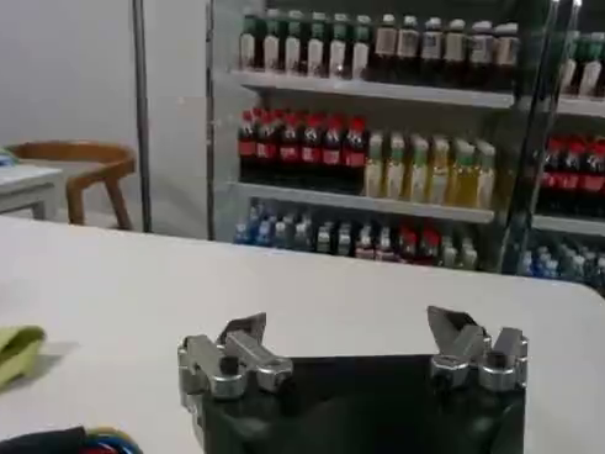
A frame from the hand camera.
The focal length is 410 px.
Q: farther from camera: point 381,215 or point 173,321?
A: point 381,215
Q: Which one is closer up, point 419,259 or point 205,300?
A: point 205,300
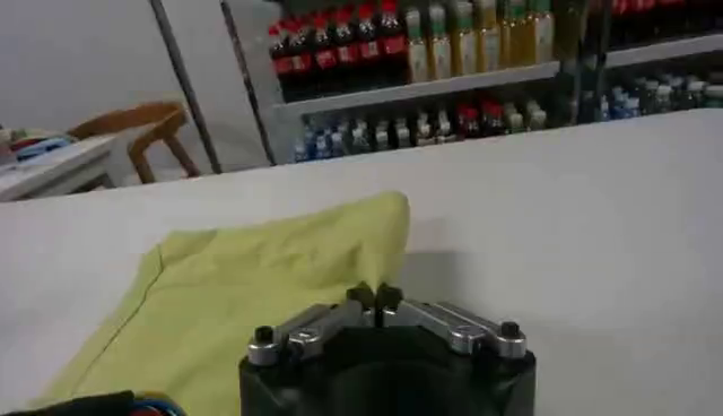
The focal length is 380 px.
Q: farther from camera: the shirt at 260,283 or point 621,92?
A: point 621,92
Q: Which one is closer up, point 380,156 or point 348,268?
A: point 348,268
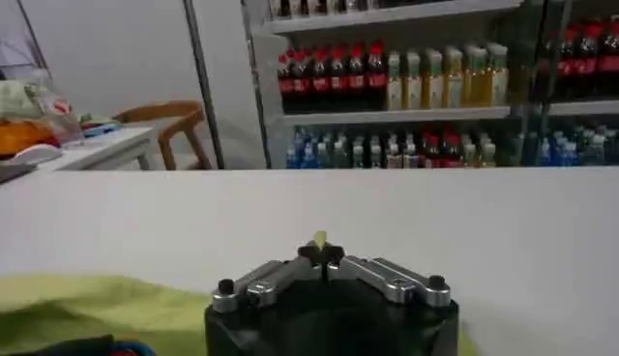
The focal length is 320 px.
Q: farther from camera: point 260,236 or the T-shirt at 88,311?
A: point 260,236
Q: Which one is closer up, point 354,118 or point 59,188?
A: point 59,188
